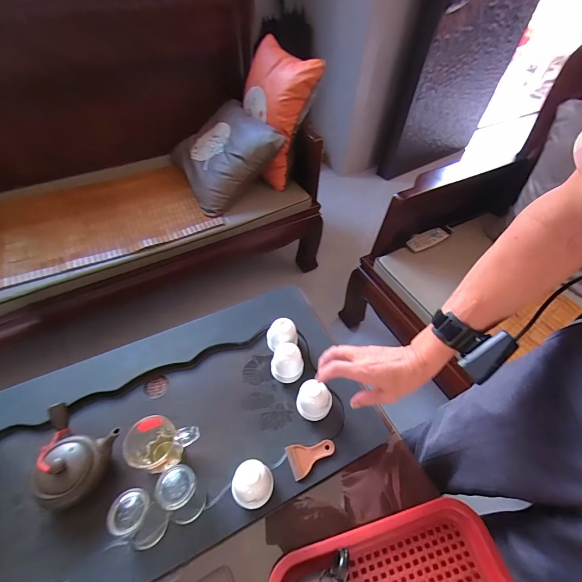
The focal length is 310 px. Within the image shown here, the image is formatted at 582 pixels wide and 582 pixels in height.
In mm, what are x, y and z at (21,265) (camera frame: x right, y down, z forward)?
(-779, -75, 907)

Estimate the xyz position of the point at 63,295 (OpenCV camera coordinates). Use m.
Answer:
(-0.665, 0.012, 0.914)

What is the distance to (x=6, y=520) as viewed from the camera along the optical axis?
44.3 cm

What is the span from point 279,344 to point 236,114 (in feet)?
3.08

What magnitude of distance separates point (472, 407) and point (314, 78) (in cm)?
97.7

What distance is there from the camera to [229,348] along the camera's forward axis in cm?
61.2

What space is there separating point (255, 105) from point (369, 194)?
0.90 metres

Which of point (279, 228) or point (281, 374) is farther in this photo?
point (279, 228)

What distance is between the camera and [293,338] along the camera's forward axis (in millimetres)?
585

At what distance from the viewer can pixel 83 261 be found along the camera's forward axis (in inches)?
36.56

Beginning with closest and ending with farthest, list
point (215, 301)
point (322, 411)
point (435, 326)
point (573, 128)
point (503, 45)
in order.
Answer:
point (435, 326), point (322, 411), point (573, 128), point (215, 301), point (503, 45)

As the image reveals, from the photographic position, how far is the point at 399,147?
5.736 ft

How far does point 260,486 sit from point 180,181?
1084 millimetres

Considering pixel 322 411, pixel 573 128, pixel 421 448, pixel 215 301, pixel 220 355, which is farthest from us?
pixel 215 301

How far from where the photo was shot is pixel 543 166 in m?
0.89

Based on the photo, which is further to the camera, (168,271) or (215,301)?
(215,301)

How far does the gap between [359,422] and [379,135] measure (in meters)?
2.36

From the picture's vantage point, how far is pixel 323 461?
497 mm

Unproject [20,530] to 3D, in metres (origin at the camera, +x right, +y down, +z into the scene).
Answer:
(-0.378, 0.334, 0.438)

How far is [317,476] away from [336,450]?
4.9 centimetres

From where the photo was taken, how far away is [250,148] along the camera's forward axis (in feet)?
3.33

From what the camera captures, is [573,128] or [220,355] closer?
[220,355]

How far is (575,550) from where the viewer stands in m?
0.40
